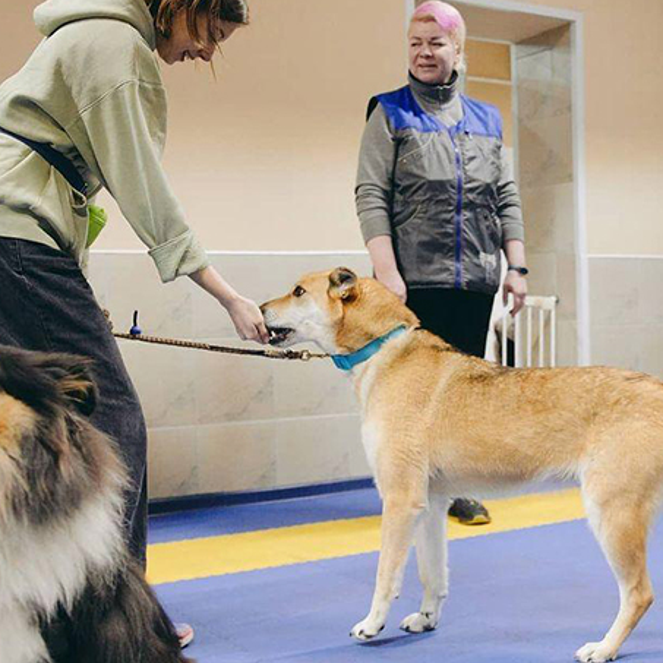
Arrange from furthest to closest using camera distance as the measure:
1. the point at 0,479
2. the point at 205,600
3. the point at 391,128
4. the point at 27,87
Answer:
1. the point at 391,128
2. the point at 205,600
3. the point at 27,87
4. the point at 0,479

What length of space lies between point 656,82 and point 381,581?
15.6 feet

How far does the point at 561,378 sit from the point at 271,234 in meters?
2.45

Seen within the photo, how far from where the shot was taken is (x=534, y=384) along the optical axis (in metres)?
2.77

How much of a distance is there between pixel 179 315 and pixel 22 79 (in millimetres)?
2587

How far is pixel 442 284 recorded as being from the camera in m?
3.75

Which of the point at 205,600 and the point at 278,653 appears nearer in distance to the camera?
the point at 278,653

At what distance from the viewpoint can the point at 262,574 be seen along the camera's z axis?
11.2ft

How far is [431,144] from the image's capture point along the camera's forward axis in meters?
3.73

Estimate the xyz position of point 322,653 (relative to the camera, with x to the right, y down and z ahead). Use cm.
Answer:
(-2, 84, 258)

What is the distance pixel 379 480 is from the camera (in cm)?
282

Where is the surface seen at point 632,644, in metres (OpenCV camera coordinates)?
(0.78, 0.82, 2.64)

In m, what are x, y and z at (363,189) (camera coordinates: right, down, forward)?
(0.12, -0.53, 3.78)

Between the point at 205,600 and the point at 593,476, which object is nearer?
the point at 593,476

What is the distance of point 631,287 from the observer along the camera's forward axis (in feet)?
20.5

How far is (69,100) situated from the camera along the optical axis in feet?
6.86

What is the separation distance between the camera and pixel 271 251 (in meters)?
4.93

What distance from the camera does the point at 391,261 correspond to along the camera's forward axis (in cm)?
370

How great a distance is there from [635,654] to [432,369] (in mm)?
921

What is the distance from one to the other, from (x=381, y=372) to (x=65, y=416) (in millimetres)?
1635

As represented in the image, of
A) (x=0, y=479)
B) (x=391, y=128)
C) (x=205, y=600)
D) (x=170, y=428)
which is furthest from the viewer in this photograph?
(x=170, y=428)

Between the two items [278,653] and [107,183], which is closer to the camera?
[107,183]

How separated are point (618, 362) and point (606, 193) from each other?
102 centimetres
